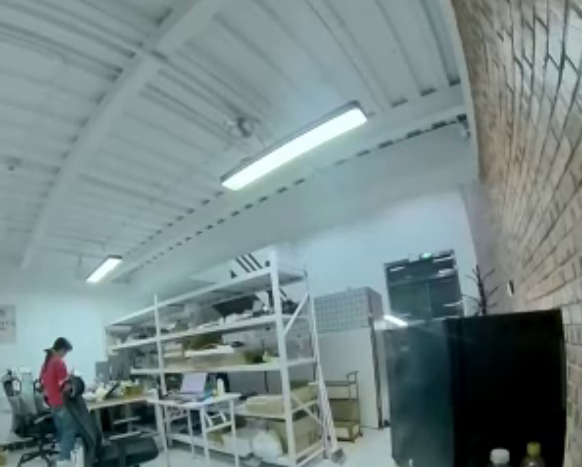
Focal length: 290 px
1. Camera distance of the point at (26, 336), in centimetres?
316.4 cm
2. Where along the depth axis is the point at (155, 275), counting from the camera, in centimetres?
454.7 cm
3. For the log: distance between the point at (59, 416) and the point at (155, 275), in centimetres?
267.6 cm
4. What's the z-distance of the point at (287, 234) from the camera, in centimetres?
338.0 cm
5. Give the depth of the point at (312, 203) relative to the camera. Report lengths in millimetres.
3275 mm
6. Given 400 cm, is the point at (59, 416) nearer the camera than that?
Yes
